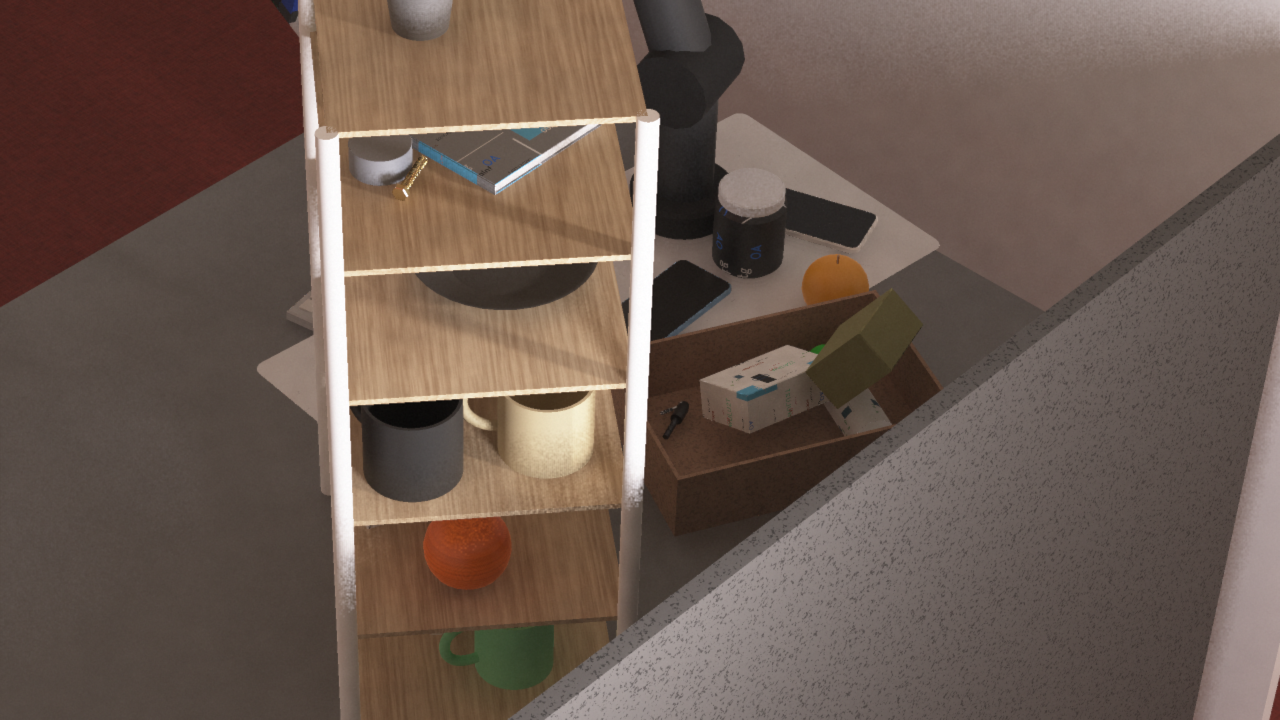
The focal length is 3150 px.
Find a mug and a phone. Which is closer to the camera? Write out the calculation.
Mug: pixel (412, 448), depth ≈ 264.9 cm
Phone: pixel (827, 222), depth ≈ 344.0 cm
Depths: 264.9 < 344.0
Answer: mug
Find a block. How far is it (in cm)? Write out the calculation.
Location: (864, 348)
Endpoints: (819, 388), (910, 309)
Size in pixels = √((910 − 819)² + (388 − 309)²) = 121 px
True size ≈ 12.6 cm
Depth = focal length × true size / size in pixels = 3150 × 12.6 / 121 = 328.0 cm
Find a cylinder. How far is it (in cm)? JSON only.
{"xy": [380, 158], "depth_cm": 256.4}
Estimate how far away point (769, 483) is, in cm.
307.2
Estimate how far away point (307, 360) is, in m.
3.251
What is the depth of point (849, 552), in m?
2.641
